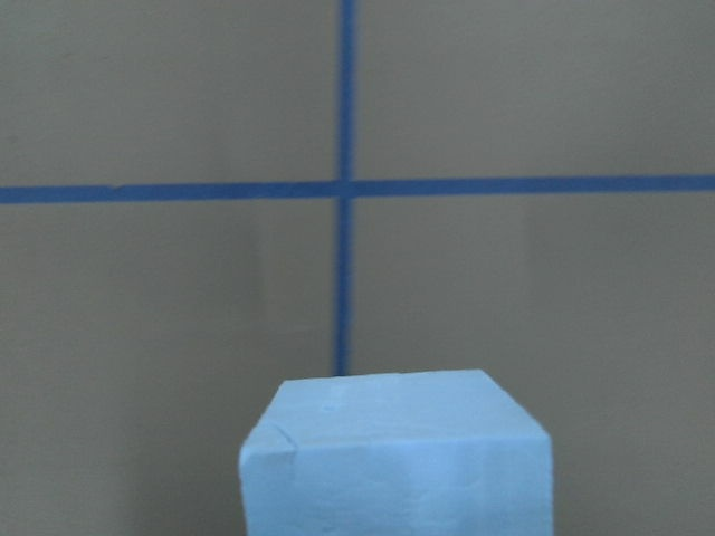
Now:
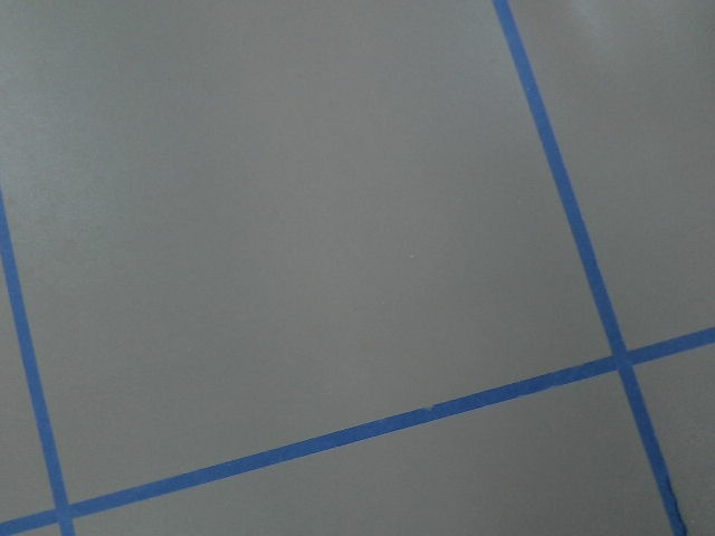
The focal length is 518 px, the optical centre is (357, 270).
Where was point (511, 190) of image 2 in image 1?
out of view
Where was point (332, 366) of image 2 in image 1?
[14, 116]
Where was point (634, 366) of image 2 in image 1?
[350, 201]
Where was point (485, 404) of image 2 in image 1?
[176, 201]
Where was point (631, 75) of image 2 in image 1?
out of view
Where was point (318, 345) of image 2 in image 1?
[5, 88]
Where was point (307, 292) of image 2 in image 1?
[10, 24]
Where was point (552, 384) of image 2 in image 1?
[256, 198]
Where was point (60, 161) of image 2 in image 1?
out of view
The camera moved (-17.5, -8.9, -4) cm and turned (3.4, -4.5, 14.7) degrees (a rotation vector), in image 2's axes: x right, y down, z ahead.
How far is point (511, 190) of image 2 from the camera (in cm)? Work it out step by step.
Same point in image 1: out of view, so can't triangulate
Estimated depth ≈ 36.6 cm
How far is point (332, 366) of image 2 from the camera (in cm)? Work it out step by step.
Same point in image 1: (14, 116)
Lens distortion: small
With the camera's turn undone = (14, 116) rotated by (-3.4, 4.5, -14.7) degrees = (51, 236)
Parallax in x = 51 - 332 = -281 px
Pixels from centre = 51 - 357 = -306 px
Depth = (focal length · move right - pixels from centre · move ahead) / parallax = (518 · (-17.5) - (-306) · (-4)) / (-281) = (-9065 - 1224) / (-281) = -10289 / (-281) = 36.6 cm
